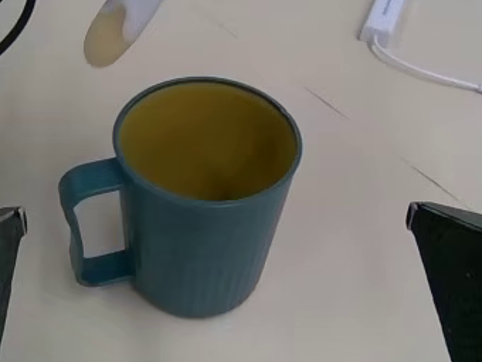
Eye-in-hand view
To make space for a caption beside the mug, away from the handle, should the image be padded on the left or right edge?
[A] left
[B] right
[B] right

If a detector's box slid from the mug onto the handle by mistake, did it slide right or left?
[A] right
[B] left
[B] left

